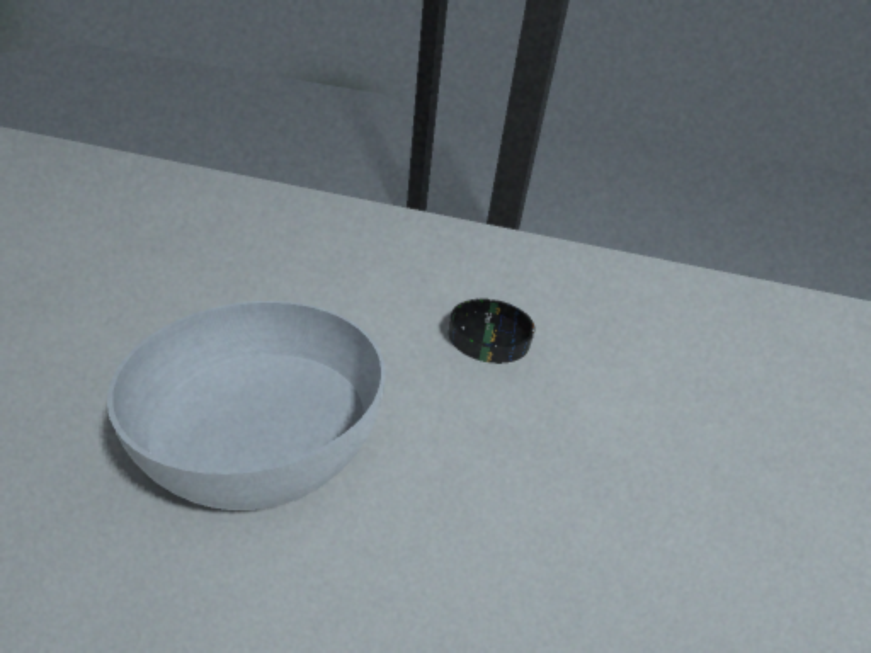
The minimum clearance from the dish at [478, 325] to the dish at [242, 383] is 8.3 centimeters.
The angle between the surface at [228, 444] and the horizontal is 0°.
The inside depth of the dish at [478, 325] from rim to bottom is 1.2 centimeters.
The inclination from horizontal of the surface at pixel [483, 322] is 0°.
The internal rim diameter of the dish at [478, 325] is 6.1 centimeters.
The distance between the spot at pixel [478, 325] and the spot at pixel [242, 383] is 18.2 centimeters.
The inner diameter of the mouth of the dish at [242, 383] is 13.3 centimeters.
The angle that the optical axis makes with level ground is 35°.
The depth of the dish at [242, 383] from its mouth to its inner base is 3.7 centimeters.
